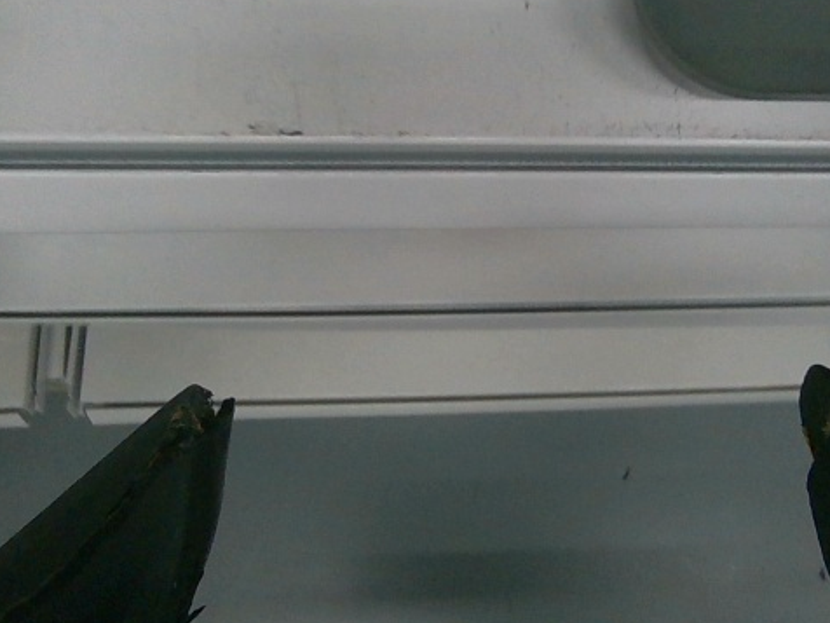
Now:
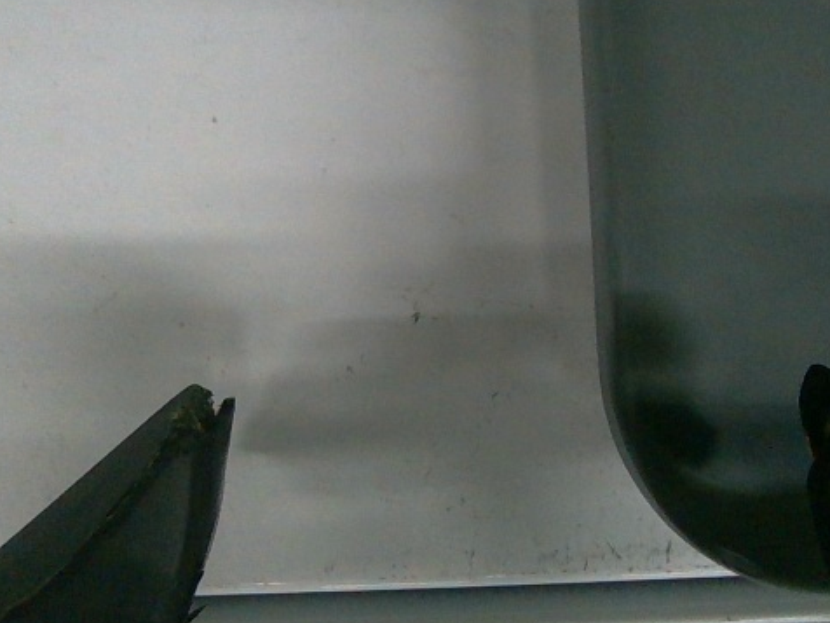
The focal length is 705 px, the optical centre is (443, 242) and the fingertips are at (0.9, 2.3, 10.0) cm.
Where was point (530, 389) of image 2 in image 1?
[593, 45]
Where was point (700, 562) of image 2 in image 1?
[698, 133]
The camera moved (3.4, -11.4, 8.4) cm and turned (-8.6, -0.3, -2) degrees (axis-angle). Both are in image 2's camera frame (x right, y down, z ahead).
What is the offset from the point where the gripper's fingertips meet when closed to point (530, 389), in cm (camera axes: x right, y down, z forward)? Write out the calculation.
Match in image 1: (593, 45)
Lens distortion: small
With the camera's turn undone = (593, 45) rotated by (8.6, 0.3, 2) degrees = (614, -69)
Shift in y = -69 - 389 = -458 px
Pixels from centre = -69 - 242 = -311 px
Depth = (focal length * move down - pixels from centre * move ahead) / shift = (705 * (-11.4) - (-311) * 8.4) / (-458) = (-8037 - (-2612.4)) / (-458) = -5424.6 / (-458) = 11.8 cm
Right of the camera = (x - centre x) * depth / focal length = (530 - 443) * 11.8 / 705 = 1.5 cm
Down from the camera = (y - centre y) * depth / focal length = (389 - 242) * 11.8 / 705 = 2.5 cm
Offset = (right, down, depth) - fingertips = (1.5, 2.5, 11.8) - (0.9, 2.3, 10.0) = (0.6, 0.2, 1.8) cm
Is that point where the fingertips would close? maybe
